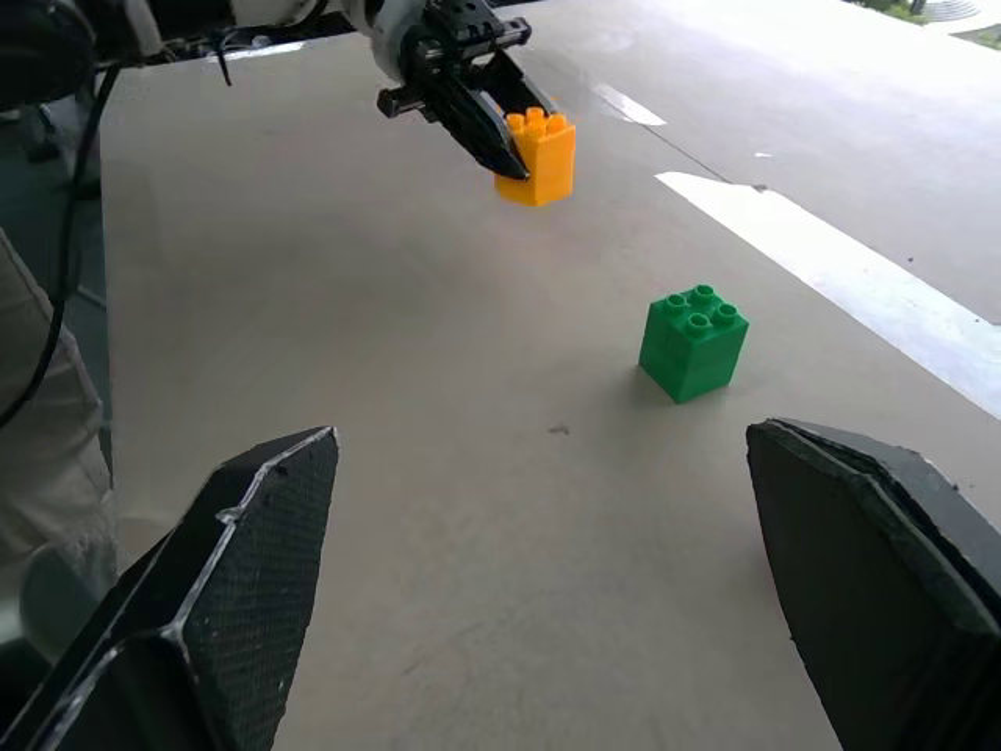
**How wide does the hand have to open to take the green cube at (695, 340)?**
about 4.8cm

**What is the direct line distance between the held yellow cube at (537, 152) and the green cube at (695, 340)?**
about 14.0cm

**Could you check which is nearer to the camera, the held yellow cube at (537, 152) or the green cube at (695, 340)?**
the green cube

